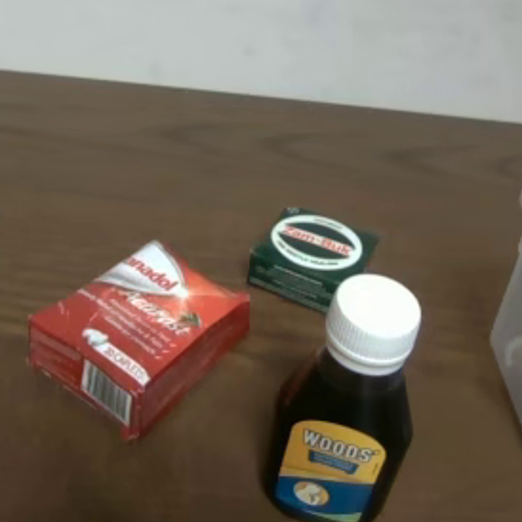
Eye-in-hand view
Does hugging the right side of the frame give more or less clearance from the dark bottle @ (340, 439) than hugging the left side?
less

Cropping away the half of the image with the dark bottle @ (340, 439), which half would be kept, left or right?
left

